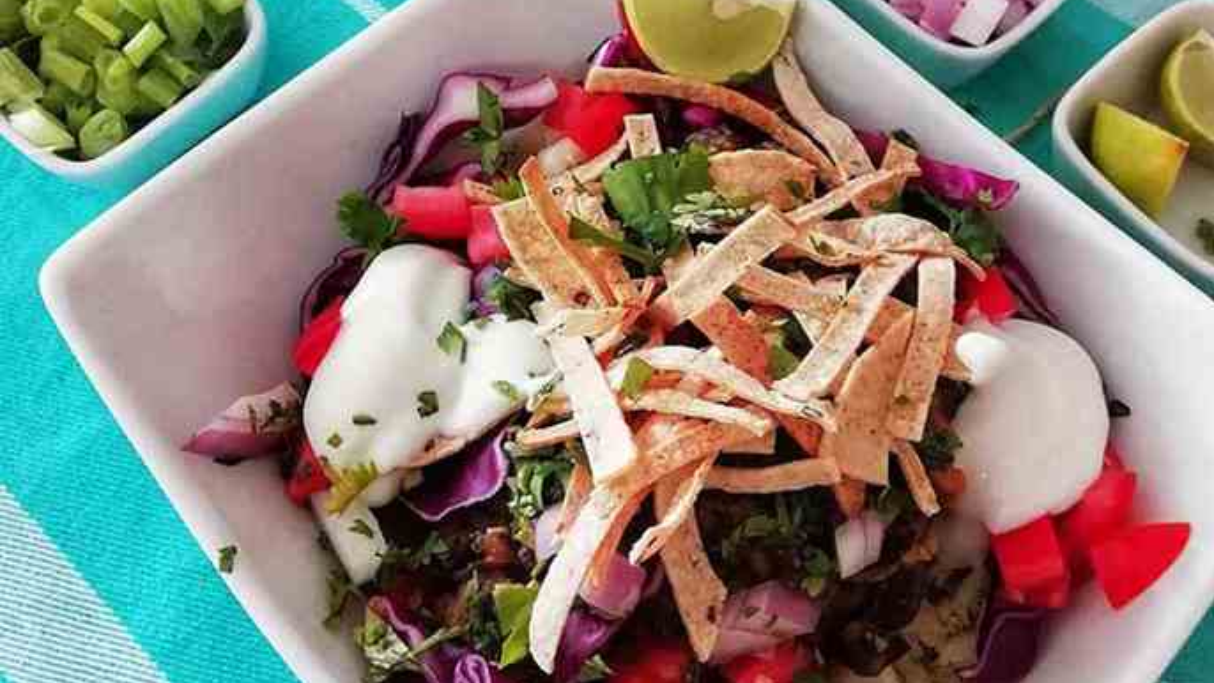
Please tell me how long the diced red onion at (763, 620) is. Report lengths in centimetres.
Roughly 2.1 cm.

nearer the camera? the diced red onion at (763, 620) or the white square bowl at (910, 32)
The diced red onion, I think.

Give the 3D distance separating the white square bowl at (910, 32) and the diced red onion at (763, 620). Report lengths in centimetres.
roughly 18.4 cm

